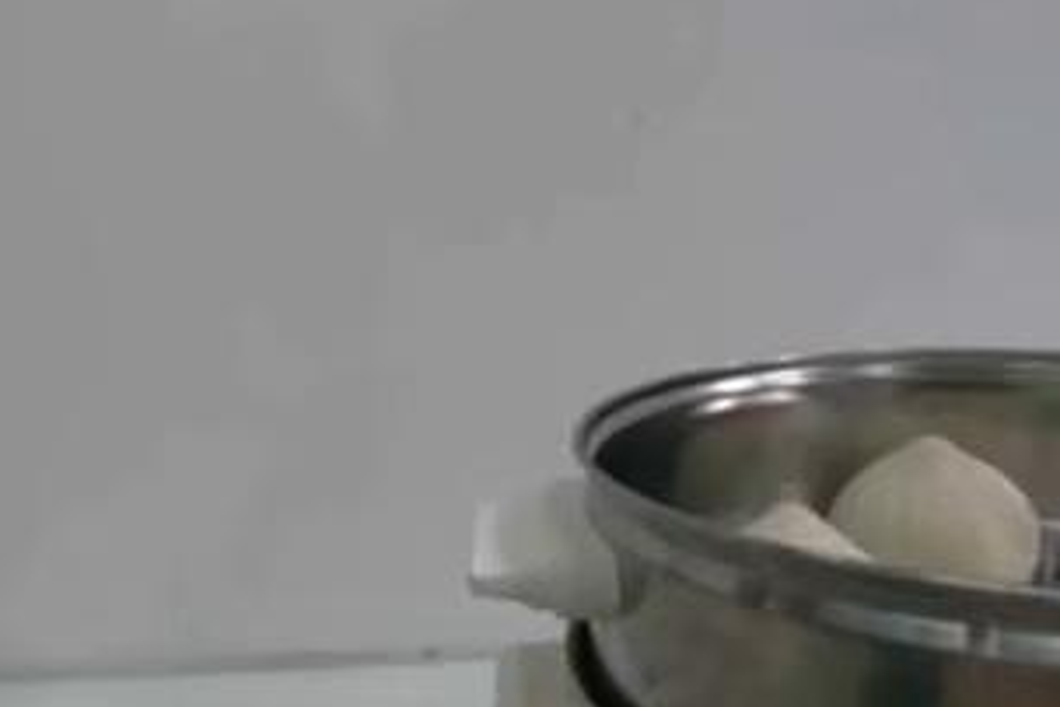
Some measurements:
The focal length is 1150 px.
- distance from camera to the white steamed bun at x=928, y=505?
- 41.6 centimetres
